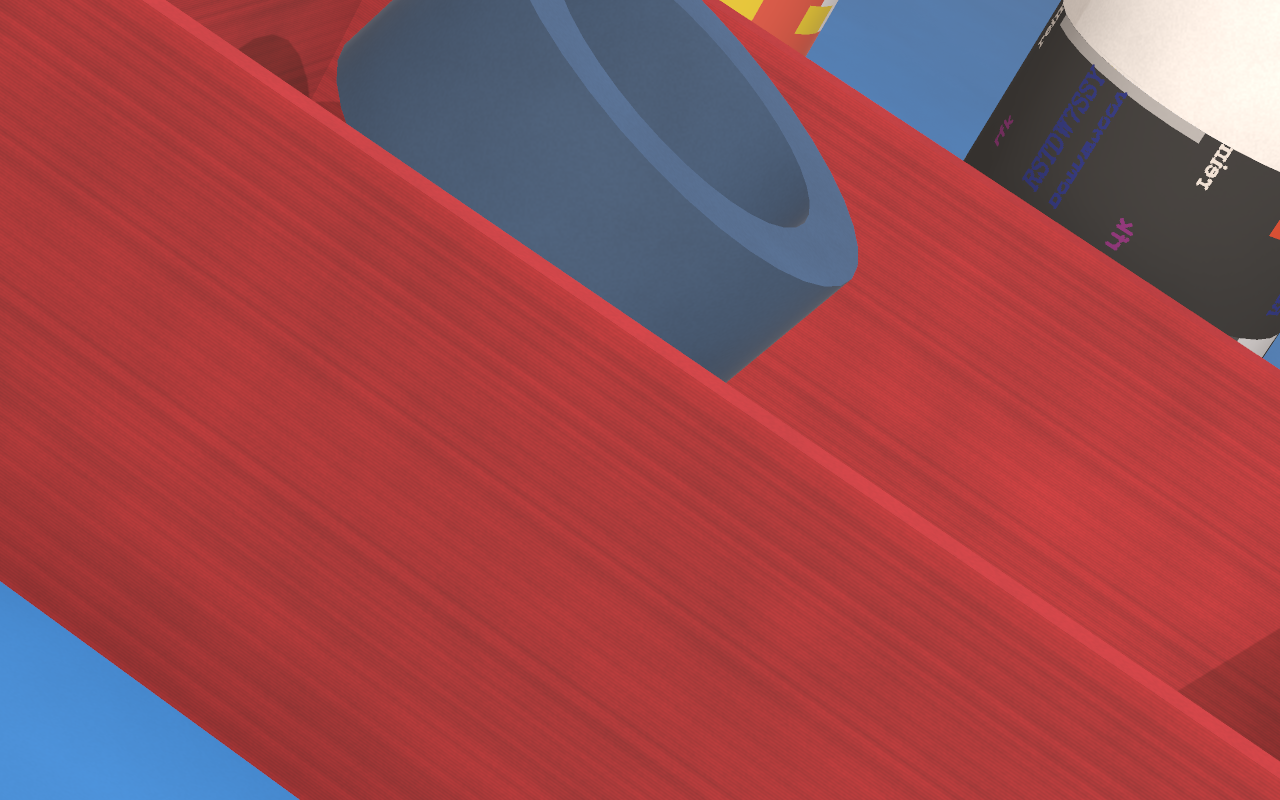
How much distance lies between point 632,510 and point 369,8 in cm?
24.8

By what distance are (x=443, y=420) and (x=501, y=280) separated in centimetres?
3.0

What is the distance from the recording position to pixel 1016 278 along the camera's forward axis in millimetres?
765

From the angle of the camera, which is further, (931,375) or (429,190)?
(931,375)

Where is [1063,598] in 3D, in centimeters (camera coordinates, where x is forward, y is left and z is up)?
(78.0, -10.0, -4.7)

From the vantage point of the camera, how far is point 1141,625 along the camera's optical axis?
0.774 m

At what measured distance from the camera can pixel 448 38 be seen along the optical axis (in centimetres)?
64.9

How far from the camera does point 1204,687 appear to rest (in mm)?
772

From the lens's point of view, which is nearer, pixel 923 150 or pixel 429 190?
pixel 429 190

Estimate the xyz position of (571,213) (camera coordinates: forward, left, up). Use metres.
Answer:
(0.638, 0.013, 0.036)

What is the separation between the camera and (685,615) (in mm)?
599

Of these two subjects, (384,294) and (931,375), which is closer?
(384,294)

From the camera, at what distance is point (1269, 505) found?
75.6 centimetres

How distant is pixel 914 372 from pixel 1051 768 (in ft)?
0.692

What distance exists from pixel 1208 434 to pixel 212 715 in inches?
9.80

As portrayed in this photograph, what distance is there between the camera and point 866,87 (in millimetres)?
1198

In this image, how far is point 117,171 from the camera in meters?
0.620

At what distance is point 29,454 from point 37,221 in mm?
47

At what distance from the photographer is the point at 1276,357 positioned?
3.831 ft

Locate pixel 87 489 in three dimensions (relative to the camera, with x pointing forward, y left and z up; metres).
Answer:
(0.639, 0.107, -0.017)

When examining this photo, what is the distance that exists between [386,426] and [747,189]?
0.433 feet
